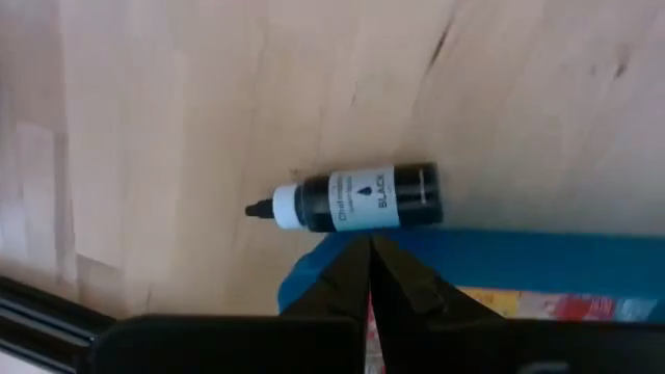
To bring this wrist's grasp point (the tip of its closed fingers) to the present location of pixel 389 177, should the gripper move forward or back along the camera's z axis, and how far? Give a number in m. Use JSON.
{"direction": "forward", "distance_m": 0.070}

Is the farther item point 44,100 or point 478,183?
point 44,100

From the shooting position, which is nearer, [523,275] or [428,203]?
[523,275]

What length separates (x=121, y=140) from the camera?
0.787 ft

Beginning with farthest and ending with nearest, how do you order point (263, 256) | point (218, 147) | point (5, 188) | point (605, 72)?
1. point (5, 188)
2. point (263, 256)
3. point (218, 147)
4. point (605, 72)

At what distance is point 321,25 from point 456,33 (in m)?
0.074

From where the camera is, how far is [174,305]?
0.280 meters

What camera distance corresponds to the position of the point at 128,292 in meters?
0.286

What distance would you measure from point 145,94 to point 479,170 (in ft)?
0.723

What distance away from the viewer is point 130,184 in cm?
25.0

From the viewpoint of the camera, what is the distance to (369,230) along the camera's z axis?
0.195 meters

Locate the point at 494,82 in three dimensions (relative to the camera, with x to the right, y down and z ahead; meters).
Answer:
(0.086, -0.058, 0.181)

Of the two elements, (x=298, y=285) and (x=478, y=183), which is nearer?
(x=298, y=285)

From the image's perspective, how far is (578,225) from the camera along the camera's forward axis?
0.195m

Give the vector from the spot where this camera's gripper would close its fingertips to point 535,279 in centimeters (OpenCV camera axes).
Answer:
(7.6, 2.0, 3.5)

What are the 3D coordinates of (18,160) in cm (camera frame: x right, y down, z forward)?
(-25.1, -2.4, 26.4)

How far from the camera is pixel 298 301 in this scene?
0.064 m

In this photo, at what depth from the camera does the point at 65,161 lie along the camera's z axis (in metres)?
0.255

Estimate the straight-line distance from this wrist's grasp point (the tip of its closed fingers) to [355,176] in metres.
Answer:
0.080

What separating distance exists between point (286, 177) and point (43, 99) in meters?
0.190

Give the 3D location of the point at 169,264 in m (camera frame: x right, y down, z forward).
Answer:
(-0.132, 0.059, 0.267)

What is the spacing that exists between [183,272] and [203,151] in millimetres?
104

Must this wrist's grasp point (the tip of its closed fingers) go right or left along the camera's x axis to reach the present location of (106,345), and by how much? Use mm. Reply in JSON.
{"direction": "left", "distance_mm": 35}

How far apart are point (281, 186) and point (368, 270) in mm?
155

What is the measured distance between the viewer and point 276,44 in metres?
0.198

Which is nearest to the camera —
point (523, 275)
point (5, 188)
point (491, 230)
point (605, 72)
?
point (523, 275)

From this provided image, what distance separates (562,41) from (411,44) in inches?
2.95
